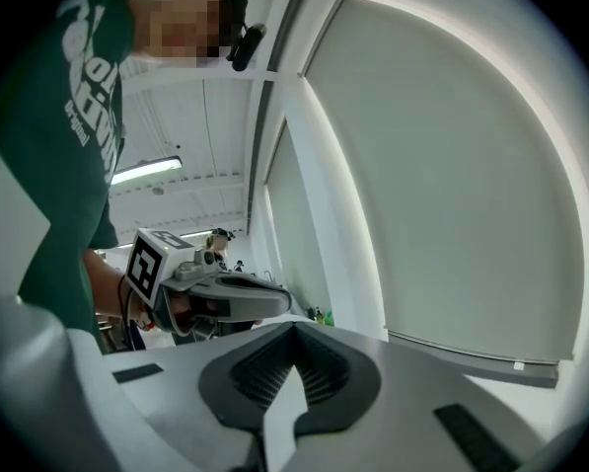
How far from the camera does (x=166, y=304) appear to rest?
0.103 m

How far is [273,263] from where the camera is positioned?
7.184ft

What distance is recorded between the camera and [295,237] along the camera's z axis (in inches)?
61.97

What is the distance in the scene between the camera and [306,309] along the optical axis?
143.6 centimetres

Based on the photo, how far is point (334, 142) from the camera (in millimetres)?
784

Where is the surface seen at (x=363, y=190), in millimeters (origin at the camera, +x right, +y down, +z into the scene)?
(341, -230, 687)

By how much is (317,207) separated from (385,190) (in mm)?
354

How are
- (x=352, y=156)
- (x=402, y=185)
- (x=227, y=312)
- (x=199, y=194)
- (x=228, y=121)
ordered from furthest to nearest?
(x=199, y=194) > (x=228, y=121) > (x=352, y=156) > (x=402, y=185) > (x=227, y=312)

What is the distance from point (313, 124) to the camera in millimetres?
780

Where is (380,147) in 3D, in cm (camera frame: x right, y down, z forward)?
(37.1, -39.0, 54.8)

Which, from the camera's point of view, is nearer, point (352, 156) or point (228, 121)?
point (352, 156)

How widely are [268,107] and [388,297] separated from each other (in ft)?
6.328

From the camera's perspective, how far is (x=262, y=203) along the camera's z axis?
233.4 centimetres

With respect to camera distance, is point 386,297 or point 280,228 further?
point 280,228

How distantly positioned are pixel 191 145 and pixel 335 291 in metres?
2.364

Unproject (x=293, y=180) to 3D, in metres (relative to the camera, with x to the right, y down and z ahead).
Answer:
(-0.011, -0.550, 1.426)

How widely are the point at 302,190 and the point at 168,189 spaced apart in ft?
7.823

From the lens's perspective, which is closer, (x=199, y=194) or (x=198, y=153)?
(x=198, y=153)

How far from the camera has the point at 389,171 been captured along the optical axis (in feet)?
1.762

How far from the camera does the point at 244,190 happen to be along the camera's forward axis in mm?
2716

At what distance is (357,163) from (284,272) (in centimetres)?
171.0

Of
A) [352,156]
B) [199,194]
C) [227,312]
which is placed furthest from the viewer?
[199,194]

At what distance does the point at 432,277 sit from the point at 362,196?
0.480 m
